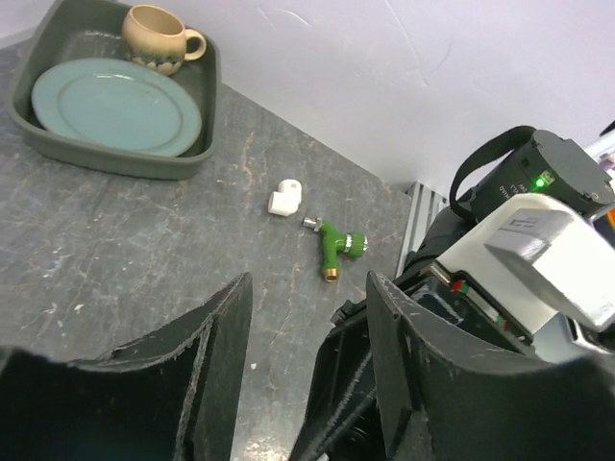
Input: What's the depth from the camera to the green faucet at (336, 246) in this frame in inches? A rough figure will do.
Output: 23
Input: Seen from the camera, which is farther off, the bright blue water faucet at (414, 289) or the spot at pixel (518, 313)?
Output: not in frame
